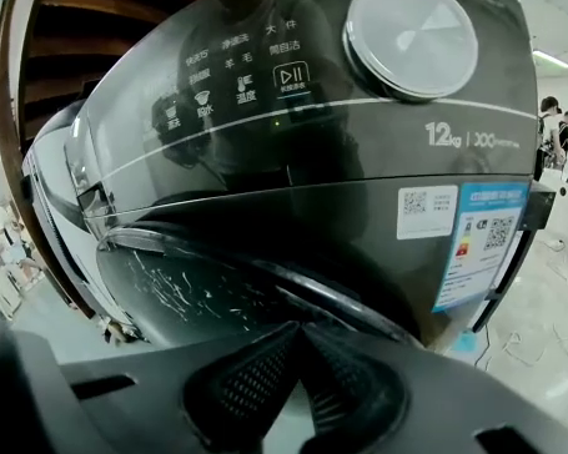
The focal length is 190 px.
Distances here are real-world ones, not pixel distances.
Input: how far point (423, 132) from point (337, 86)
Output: 50 millimeters.
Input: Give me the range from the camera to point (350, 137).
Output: 87 millimeters.
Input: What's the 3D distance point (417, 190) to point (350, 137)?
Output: 47 millimeters.
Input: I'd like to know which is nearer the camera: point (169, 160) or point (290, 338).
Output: Point (290, 338).
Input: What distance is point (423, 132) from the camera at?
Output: 75 millimeters.
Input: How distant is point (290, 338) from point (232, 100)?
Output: 135 millimeters.
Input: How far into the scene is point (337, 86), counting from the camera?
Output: 77 millimeters.
